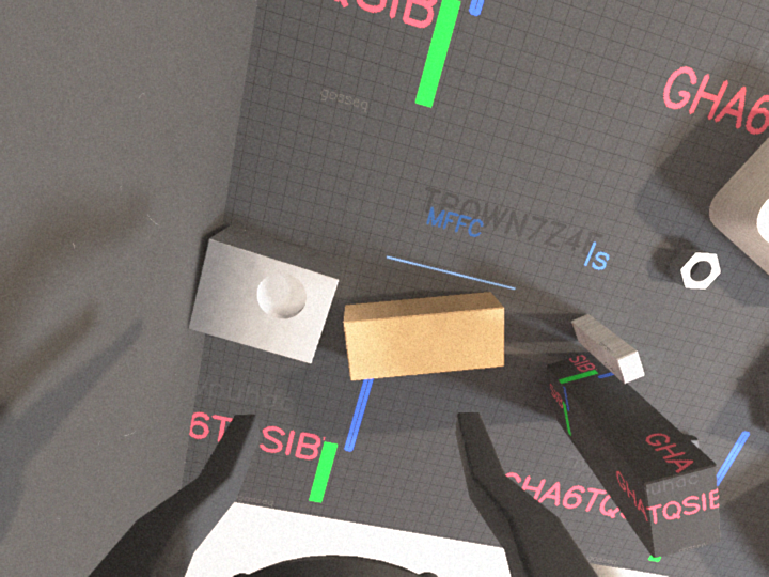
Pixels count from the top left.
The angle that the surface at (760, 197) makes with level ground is 90 deg.
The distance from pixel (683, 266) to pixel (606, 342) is 8.5 cm.
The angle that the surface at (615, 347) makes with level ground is 90 deg.
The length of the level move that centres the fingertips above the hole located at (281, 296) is 4.9 cm.
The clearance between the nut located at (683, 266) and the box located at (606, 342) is 6.7 cm.
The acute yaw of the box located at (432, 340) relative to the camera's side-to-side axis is 5 deg.
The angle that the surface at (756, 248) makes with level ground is 90 deg.
